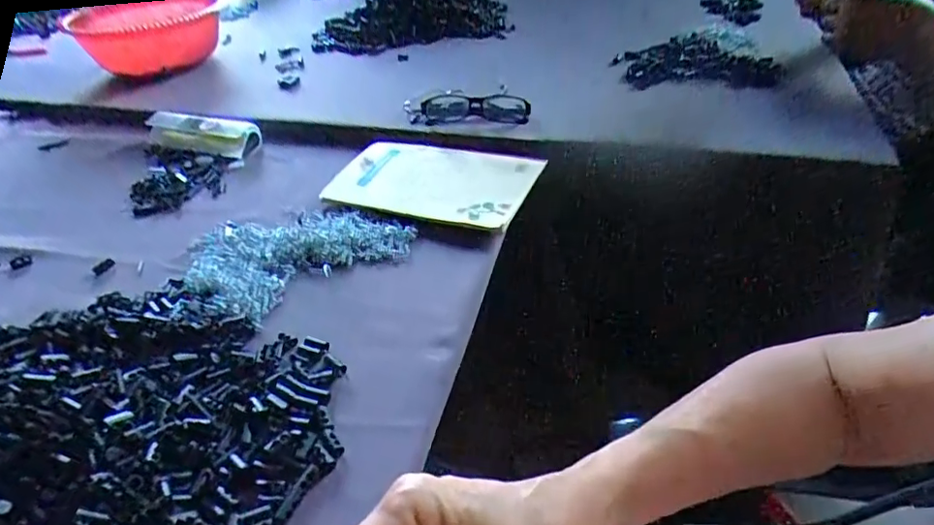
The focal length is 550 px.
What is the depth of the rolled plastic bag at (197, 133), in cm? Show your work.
Endpoints: (146, 124), (262, 139)
Real size ≈ 14.8 cm
Size in pixels = √((262 - 146)² + (139 - 124)²) = 117 px
Distance from the camera = focal length × real size / size in pixels = 550 × 14.8 / 117 = 69.6 cm
